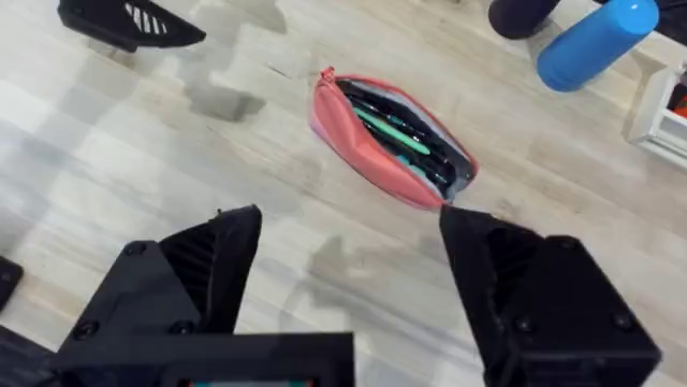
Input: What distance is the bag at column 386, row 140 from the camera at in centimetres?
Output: approximately 50.6 cm
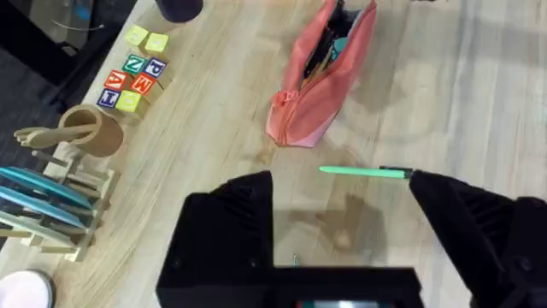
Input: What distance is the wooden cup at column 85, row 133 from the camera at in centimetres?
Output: approximately 41.9 cm
